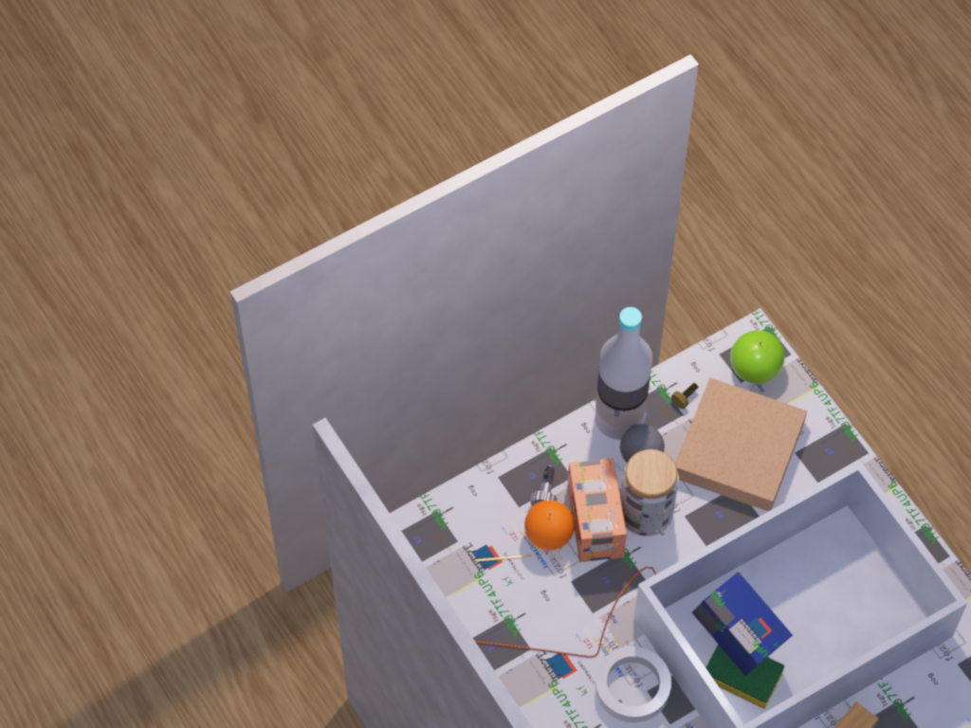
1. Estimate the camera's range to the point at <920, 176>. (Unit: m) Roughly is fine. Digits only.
4.6
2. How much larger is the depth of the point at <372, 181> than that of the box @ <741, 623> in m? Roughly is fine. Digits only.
1.3
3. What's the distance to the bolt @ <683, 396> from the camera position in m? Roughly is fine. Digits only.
3.6
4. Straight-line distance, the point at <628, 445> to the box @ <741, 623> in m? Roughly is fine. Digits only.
0.3
